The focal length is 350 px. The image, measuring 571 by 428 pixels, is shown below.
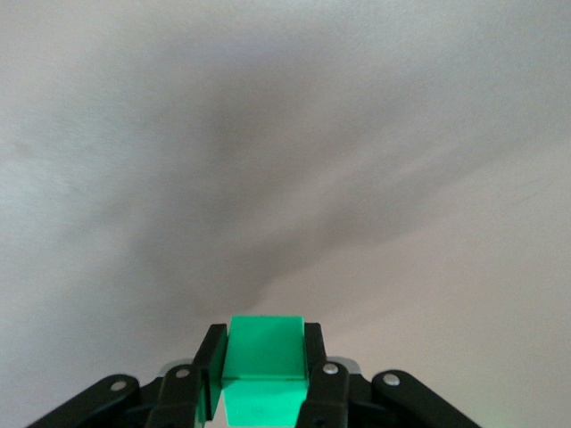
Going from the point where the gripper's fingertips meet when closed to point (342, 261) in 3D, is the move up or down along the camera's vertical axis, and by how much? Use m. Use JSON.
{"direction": "up", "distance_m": 0.027}

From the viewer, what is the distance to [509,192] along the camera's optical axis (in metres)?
0.221

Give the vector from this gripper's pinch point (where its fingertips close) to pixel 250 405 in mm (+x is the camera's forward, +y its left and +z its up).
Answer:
(-18, 5, -21)

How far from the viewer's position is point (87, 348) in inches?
11.29

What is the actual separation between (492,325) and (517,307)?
2.5 cm

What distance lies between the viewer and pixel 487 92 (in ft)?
0.624

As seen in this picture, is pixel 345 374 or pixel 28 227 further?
pixel 28 227

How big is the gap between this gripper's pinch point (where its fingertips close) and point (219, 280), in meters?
0.099

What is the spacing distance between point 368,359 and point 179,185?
0.218 metres

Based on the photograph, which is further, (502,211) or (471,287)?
(471,287)

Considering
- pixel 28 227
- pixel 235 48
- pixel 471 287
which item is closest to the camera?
pixel 235 48

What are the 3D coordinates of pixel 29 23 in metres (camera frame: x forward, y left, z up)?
(0.169, 0.127, 0.095)

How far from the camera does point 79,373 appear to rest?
0.991 feet

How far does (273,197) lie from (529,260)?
7.59 inches

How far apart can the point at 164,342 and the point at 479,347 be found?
268 mm

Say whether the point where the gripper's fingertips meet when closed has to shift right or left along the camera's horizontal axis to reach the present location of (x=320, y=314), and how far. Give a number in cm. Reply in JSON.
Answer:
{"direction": "right", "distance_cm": 3.7}

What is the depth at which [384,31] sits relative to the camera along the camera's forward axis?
6.87 inches

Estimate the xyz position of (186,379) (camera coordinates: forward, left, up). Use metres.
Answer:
(0.112, 0.033, -0.054)

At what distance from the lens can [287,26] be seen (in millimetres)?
172

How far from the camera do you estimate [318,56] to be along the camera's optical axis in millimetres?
180

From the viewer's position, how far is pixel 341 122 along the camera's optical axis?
7.78 inches

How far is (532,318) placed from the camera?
27.8cm

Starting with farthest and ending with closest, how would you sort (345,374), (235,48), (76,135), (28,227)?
(28,227), (76,135), (235,48), (345,374)

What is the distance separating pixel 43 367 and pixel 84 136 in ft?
0.739

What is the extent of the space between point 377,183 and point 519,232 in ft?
0.363

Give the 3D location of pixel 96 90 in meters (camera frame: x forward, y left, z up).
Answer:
(0.186, 0.104, 0.068)

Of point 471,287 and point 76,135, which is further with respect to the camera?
point 471,287
